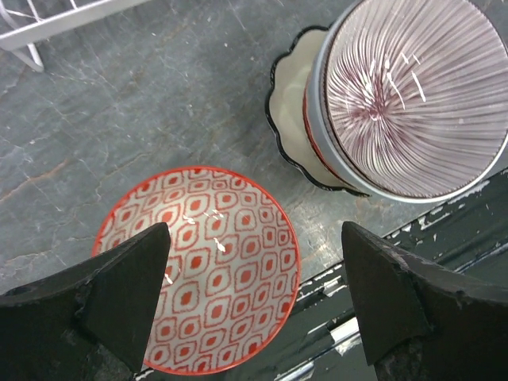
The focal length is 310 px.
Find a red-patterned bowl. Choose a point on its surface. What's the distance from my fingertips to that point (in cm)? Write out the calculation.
Where the fingertips would meet: at (254, 230), depth ≈ 14.9 cm
Red-patterned bowl: at (228, 293), depth ≈ 21.6 cm
Forward = object depth − fingertip depth = 21.6 − 14.9 = 6.7 cm
Right of the fingertips ≈ -1.9 cm
Down from the fingertips ≈ 5.3 cm
Distance = √(forward² + right² + down²) = √(6.7² + (-1.9)² + 5.3²) = 8.8 cm
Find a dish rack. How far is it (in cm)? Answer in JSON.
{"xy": [80, 13], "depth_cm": 20.7}
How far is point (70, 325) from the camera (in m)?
0.070
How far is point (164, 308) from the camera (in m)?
0.202
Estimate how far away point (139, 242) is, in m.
0.114
